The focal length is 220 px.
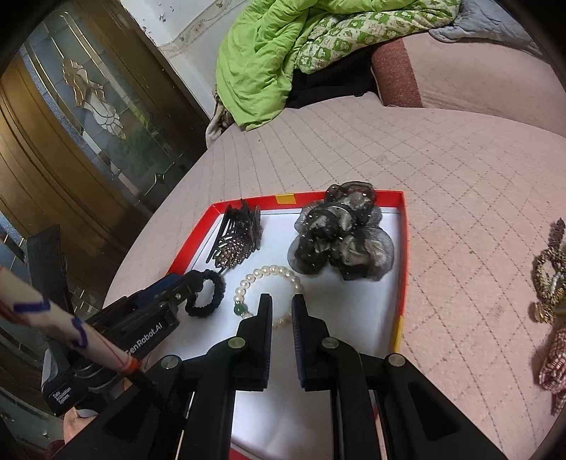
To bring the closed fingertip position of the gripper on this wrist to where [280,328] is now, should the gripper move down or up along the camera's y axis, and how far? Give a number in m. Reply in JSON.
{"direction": "down", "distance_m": 0.035}

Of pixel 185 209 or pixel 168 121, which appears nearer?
pixel 185 209

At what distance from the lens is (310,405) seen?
0.409ft

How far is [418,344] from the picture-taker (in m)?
0.12

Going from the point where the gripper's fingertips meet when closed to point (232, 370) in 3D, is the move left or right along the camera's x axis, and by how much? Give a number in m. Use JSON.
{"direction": "left", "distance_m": 0.018}

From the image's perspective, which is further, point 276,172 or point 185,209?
point 185,209

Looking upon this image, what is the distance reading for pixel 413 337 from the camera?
13.0 centimetres

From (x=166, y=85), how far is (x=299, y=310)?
3.693ft

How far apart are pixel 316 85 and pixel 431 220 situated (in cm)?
48.0

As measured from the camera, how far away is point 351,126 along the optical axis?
0.35 m

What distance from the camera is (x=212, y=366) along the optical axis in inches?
2.50

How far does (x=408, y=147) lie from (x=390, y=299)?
0.24 m

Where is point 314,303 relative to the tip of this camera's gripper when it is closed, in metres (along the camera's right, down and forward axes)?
(0.028, 0.013, 0.048)

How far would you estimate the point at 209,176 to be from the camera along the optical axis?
47.5cm

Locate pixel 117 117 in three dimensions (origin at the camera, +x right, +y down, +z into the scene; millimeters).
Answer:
(-672, -524, 595)

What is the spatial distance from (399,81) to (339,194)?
1.343 feet

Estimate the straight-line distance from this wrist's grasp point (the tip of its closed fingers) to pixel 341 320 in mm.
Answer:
60

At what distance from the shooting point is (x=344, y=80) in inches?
16.58

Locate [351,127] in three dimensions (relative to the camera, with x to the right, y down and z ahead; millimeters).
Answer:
(134, -219, 352)

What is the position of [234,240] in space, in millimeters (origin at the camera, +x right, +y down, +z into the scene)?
(-49, -4, 227)

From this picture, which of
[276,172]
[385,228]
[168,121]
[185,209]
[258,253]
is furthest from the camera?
[168,121]

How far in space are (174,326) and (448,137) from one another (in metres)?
0.41

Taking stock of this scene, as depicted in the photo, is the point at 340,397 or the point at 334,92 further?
the point at 334,92

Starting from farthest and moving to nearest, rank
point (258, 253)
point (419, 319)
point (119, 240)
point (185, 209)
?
point (119, 240) > point (185, 209) > point (258, 253) > point (419, 319)

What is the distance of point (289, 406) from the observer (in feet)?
0.42

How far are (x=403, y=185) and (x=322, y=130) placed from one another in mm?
229

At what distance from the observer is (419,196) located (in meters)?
0.20
